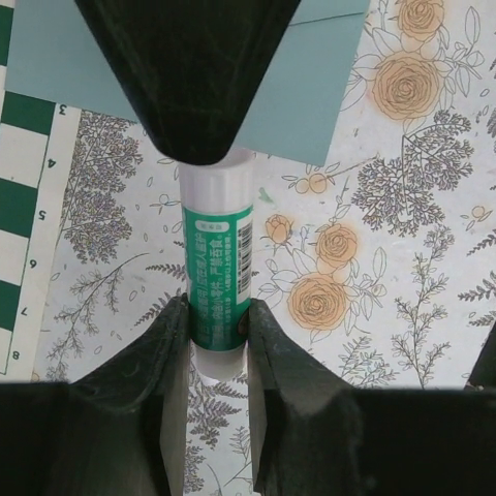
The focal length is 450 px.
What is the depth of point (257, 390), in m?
0.07
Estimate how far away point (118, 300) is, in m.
0.32
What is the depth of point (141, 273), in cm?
31.3
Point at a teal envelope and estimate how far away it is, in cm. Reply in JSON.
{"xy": [58, 72], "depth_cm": 29.2}
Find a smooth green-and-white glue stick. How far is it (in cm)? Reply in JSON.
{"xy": [216, 185], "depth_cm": 10.7}
